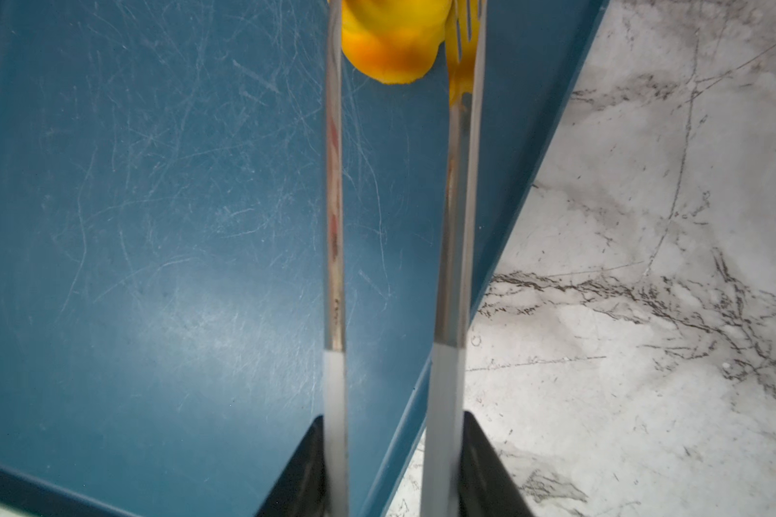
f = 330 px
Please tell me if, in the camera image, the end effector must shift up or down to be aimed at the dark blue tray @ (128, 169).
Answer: Up.
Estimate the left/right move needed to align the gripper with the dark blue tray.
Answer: Left: 0.135 m.
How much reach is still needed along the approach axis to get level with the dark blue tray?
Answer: 0.102 m.
